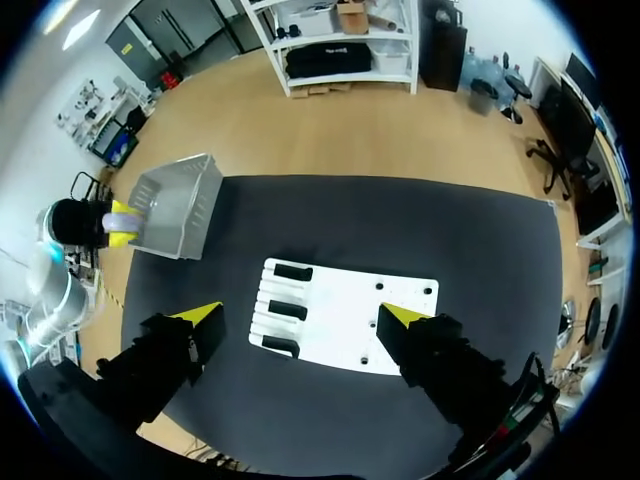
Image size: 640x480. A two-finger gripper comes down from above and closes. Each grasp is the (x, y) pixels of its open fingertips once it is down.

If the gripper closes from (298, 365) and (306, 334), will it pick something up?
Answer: Yes

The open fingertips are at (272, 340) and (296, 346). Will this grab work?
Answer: No

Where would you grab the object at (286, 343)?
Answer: [[281, 355], [287, 332]]

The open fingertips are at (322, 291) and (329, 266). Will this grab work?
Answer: No

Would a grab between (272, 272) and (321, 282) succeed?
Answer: Yes

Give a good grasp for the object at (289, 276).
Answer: [[294, 286], [299, 262]]

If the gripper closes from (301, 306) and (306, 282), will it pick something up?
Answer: No

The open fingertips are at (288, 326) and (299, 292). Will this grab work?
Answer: Yes

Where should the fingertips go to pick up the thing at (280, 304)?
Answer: [[289, 321], [294, 297]]

